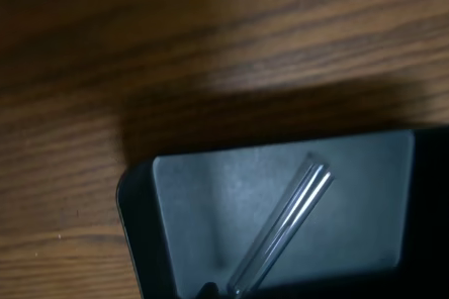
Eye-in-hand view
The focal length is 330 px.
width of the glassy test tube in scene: 21 millimetres
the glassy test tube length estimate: 113 millimetres
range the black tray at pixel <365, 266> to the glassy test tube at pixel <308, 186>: 79 millimetres
